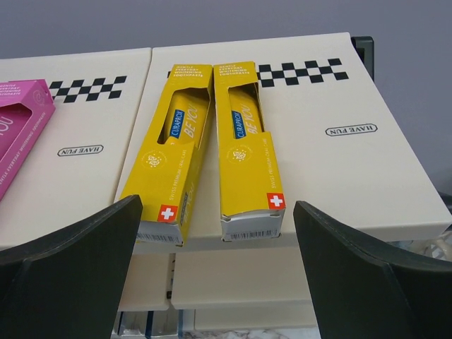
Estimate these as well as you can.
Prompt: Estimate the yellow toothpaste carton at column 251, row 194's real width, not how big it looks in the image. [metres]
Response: About 0.034 m.

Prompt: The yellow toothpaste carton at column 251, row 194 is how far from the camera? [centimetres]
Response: About 15.3 cm.

